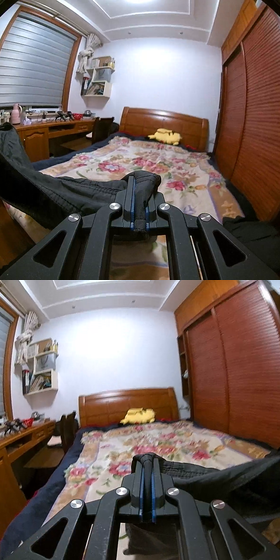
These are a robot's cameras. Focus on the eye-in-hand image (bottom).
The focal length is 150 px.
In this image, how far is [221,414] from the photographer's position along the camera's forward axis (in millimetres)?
1324

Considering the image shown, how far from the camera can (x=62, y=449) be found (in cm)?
135.7

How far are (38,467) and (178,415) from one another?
1894mm

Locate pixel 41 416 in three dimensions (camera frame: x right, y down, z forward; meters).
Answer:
(-1.453, -0.075, 1.813)

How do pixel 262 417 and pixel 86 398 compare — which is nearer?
pixel 262 417

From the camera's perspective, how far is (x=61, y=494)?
569 mm

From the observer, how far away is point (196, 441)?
1127 millimetres

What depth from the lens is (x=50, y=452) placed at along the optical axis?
1307 mm

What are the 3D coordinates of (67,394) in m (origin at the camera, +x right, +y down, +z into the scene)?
(-1.035, -0.367, 1.899)

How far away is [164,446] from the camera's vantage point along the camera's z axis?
112.2cm

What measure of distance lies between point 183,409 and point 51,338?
2.36 meters

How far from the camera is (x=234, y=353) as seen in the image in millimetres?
997

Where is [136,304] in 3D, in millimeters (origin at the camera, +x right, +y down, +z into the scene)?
(-83, -1903, 1890)

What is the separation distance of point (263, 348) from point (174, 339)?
165.1 centimetres

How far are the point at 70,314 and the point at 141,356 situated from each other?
1455 millimetres

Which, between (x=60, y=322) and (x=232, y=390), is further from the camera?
(x=60, y=322)

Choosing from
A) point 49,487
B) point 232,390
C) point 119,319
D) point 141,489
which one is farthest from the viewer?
point 119,319

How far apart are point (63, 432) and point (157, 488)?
133.1 centimetres

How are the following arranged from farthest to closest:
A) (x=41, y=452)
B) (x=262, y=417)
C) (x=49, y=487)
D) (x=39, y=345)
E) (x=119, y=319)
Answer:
(x=119, y=319) > (x=39, y=345) > (x=41, y=452) > (x=262, y=417) > (x=49, y=487)

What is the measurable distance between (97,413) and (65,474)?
4.038ft

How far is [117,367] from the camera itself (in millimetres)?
1995

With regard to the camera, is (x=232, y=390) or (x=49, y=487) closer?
(x=49, y=487)
